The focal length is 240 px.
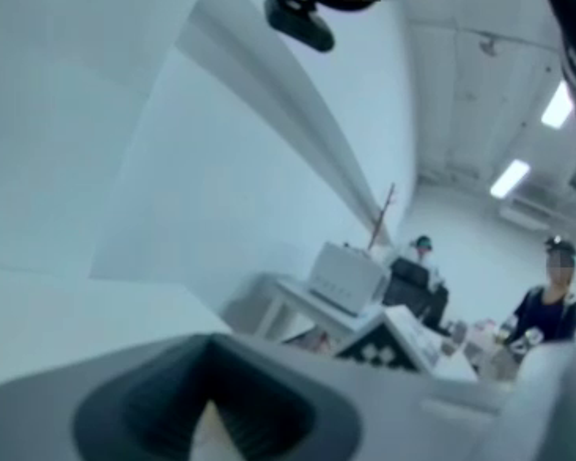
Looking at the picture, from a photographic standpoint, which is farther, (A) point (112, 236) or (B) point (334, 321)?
(B) point (334, 321)

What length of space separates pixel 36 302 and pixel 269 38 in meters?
0.738

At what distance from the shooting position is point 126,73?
0.251 metres

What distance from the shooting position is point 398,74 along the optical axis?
1561 mm

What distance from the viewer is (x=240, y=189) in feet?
2.549

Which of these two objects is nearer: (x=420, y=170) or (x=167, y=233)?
(x=167, y=233)

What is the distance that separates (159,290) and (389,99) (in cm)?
170.9

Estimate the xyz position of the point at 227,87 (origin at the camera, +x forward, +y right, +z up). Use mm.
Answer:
(577, -145, 397)

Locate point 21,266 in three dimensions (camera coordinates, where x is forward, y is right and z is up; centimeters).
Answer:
(20.5, -38.3, -6.5)

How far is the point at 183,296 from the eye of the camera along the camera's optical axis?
45.5cm

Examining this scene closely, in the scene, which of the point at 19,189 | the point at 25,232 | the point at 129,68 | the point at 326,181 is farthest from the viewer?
the point at 326,181

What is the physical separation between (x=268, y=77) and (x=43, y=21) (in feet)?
2.136

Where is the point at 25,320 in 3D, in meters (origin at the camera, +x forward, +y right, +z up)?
(0.162, -0.298, -0.120)

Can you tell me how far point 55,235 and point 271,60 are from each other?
27.44 inches

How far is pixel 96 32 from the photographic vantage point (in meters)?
0.189

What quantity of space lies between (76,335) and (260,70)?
0.800m

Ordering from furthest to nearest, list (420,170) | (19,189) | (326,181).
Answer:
1. (420,170)
2. (326,181)
3. (19,189)

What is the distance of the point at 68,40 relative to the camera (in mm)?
163

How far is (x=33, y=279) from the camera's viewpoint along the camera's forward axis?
217 millimetres

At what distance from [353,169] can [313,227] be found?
400 millimetres

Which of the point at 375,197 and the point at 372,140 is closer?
the point at 372,140

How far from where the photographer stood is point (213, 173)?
25.68 inches

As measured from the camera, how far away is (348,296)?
99.6 centimetres
